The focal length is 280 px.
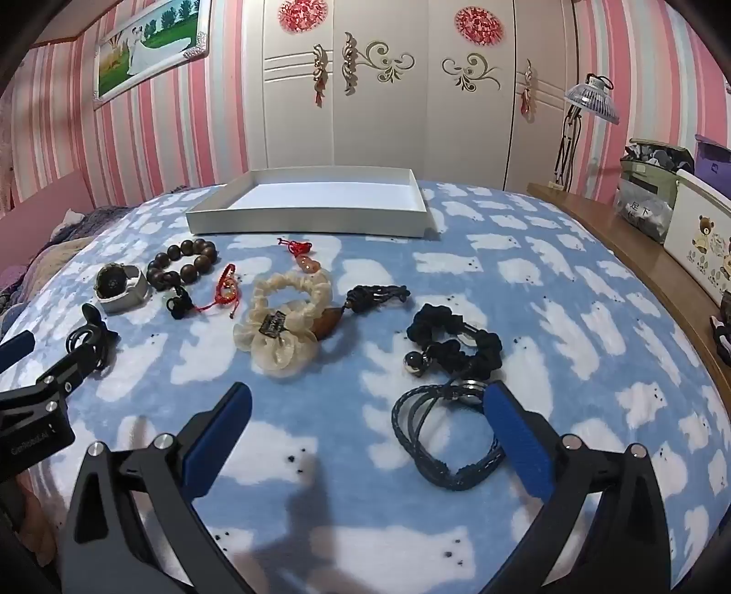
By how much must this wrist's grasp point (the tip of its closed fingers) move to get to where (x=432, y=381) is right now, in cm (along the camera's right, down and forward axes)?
(4.2, 1.5, 4.3)

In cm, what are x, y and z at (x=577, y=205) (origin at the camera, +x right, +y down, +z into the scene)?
(56.8, -25.5, 56.8)

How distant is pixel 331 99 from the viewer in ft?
3.17

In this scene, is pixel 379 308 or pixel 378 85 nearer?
pixel 379 308

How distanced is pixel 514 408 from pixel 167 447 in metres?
0.11

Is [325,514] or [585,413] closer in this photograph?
[325,514]

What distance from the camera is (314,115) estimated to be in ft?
3.32

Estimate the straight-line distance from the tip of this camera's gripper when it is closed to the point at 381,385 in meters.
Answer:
0.04

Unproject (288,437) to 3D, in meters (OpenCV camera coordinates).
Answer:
(-0.043, 0.076, 0.139)

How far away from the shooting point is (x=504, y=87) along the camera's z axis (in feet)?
2.85

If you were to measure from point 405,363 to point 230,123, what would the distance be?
2.03m

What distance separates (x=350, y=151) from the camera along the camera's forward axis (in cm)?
111.7

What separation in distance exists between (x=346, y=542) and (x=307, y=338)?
127 millimetres

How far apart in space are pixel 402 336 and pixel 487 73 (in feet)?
4.28

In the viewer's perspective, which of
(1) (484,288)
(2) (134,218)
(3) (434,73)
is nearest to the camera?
(1) (484,288)

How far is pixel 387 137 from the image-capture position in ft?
3.53

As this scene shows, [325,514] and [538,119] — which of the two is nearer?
[325,514]

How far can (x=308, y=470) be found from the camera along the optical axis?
4.88 inches

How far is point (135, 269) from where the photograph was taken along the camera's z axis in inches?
9.41

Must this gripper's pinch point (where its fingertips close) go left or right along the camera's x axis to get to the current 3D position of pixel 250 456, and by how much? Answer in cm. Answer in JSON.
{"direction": "left", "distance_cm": 6.4}

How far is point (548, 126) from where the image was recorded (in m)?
0.95

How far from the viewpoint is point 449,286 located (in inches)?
10.10

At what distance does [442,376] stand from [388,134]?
3.873 feet

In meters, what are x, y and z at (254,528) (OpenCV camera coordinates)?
(-0.054, 0.110, 0.095)

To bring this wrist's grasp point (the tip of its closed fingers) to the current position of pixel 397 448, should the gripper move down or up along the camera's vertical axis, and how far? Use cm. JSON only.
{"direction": "down", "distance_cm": 4.3}

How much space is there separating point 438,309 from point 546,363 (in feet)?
0.32

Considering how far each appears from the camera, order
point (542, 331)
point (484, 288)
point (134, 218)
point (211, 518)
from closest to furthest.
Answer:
point (211, 518) → point (542, 331) → point (484, 288) → point (134, 218)
